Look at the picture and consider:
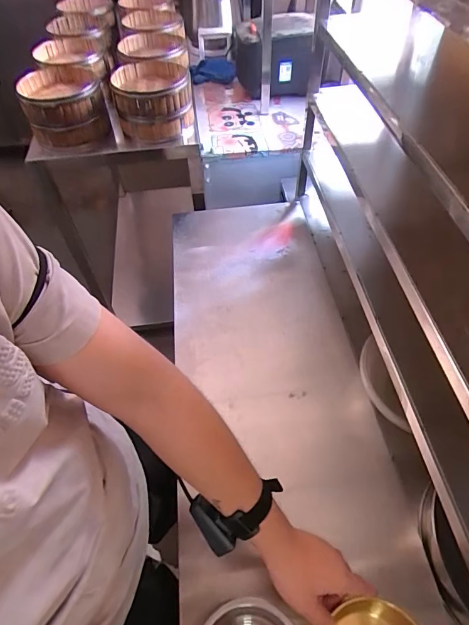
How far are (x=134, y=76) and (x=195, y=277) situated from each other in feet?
2.008

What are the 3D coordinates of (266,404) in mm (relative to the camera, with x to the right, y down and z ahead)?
(68, 196, 806)

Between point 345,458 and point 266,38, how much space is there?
1.437 meters

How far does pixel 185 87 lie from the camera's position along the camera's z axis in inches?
39.52

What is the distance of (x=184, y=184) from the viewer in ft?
7.112

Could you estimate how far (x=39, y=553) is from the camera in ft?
0.911

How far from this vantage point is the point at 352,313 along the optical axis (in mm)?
916

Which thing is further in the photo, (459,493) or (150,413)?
(459,493)

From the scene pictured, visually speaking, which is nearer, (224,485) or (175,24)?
(224,485)

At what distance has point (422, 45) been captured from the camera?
2.804ft

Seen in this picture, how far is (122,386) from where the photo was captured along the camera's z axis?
355 millimetres

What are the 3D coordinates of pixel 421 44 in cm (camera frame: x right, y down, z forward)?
(42.0, -60.4, 84.9)

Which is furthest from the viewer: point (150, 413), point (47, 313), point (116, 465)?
point (116, 465)

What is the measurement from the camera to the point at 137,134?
1.057m

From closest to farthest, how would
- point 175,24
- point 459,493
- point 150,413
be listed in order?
point 150,413, point 459,493, point 175,24

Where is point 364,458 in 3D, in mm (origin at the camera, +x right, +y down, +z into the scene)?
(261, 294, 757)

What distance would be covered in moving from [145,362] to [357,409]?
0.545 meters

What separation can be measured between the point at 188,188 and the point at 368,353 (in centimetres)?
173.3

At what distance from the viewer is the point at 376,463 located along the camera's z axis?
2.453 feet

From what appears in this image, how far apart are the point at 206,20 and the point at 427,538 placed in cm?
207.0

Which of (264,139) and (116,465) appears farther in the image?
(264,139)

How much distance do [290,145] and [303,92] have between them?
0.338 m

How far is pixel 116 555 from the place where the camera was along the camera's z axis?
1.263 ft
